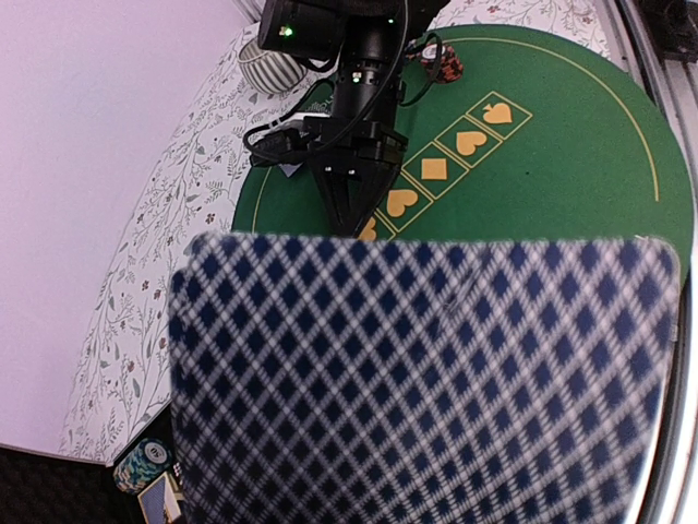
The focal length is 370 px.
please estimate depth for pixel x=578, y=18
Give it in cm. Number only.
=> 33.3
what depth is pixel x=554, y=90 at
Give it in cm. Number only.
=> 31.0
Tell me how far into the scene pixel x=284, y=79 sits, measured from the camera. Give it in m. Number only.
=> 0.480
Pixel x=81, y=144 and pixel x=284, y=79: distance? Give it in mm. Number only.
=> 350
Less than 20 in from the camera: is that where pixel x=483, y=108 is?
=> Yes.
